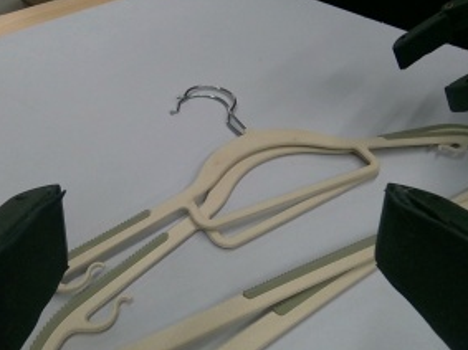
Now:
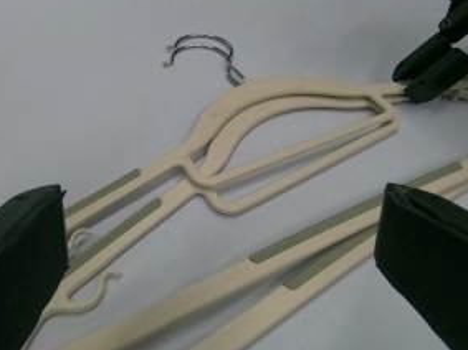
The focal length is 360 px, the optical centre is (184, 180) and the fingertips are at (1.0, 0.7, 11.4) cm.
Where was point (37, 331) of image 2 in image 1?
[59, 346]
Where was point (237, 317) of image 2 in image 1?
[228, 342]
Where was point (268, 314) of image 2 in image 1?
[258, 337]
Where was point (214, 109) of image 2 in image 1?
[217, 157]
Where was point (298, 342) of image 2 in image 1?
out of view
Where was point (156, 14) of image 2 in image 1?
[166, 65]
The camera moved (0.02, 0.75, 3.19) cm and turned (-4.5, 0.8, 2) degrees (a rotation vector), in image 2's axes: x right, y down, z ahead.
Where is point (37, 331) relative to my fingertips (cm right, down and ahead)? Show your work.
Same point in image 1: (59, 346)
Lens distortion: small
With the camera's turn undone = (59, 346) rotated by (4.5, -0.8, -2) degrees = (63, 318)
Disparity in x = 63 - 37 = 26 px
Pixels from centre = 63 - 184 = -121 px
Depth = (focal length * move right - pixels from centre * move ahead) / disparity = (360 * 0.02 - (-121) * 3.19) / 26 = (7.2 - (-385.99)) / 26 = 393.19 / 26 = 15.1 cm
Right of the camera = (x - centre x) * depth / focal length = (37 - 184) * 15.1 / 360 = -6.2 cm
Down from the camera = (y - centre y) * depth / focal length = (331 - 180) * 15.1 / 360 = 6.3 cm
From the fingertips = (right, down, depth) - fingertips = (-6.2, 6.3, 15.1) - (1.0, 0.7, 11.4) = (-7.2, 5.6, 3.7) cm
If I closed now, would that point be between the fingertips? no
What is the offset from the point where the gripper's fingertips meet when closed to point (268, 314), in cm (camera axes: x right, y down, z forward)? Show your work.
Same point in image 1: (258, 337)
Lens distortion: small
With the camera's turn undone = (258, 337) rotated by (4.5, -0.8, -2) degrees = (255, 302)
Disparity in x = 255 - 268 = -13 px
Pixels from centre = 255 - 184 = 71 px
Depth = (focal length * move right - pixels from centre * move ahead) / disparity = (360 * 0.02 - 71 * 3.19) / (-13) = (7.2 - 226.49) / (-13) = -219.29 / (-13) = 16.9 cm
Right of the camera = (x - centre x) * depth / focal length = (268 - 184) * 16.9 / 360 = 3.9 cm
Down from the camera = (y - centre y) * depth / focal length = (314 - 180) * 16.9 / 360 = 6.3 cm
From the fingertips = (right, down, depth) - fingertips = (3.9, 6.3, 16.9) - (1.0, 0.7, 11.4) = (2.9, 5.6, 5.5) cm
If I closed now, would that point be between the fingertips? no
